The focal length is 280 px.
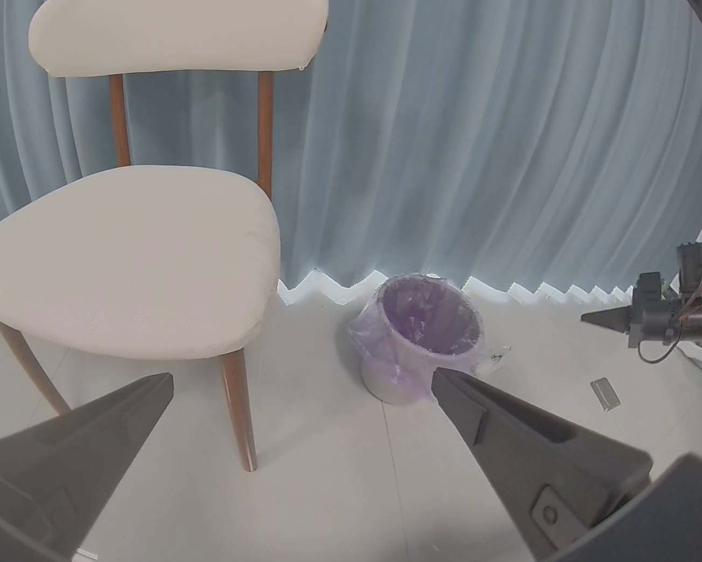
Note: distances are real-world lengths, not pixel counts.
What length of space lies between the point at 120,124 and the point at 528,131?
1023 mm

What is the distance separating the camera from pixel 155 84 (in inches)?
16.20

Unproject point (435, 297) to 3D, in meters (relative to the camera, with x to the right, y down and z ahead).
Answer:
(0.209, 0.044, 0.703)

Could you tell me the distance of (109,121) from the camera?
42.1 cm

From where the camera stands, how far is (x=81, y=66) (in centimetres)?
23.7

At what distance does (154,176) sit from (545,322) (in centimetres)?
133.2

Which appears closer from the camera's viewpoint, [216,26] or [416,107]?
[216,26]

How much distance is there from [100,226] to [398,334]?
1.702ft

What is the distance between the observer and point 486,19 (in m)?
0.458

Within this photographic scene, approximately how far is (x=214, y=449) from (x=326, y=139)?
76.4cm

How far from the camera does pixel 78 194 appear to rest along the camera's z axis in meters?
0.286

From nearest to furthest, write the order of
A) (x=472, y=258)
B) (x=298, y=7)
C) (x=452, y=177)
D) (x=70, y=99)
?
(x=298, y=7) < (x=70, y=99) < (x=452, y=177) < (x=472, y=258)

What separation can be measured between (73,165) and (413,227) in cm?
100.2

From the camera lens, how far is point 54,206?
25.1 cm

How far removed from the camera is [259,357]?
29.33 inches

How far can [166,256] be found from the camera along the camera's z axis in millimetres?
251

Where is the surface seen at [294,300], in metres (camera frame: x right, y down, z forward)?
(-0.183, 0.065, 0.915)

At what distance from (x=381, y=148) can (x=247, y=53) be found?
1.338 feet

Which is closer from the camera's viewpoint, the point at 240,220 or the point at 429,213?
the point at 240,220

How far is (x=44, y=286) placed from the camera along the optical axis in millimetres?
165

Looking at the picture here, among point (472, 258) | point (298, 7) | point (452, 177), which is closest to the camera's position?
point (298, 7)

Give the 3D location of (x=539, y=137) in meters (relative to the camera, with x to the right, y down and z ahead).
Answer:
(0.571, -0.389, 0.694)

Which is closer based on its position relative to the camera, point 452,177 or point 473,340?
point 473,340
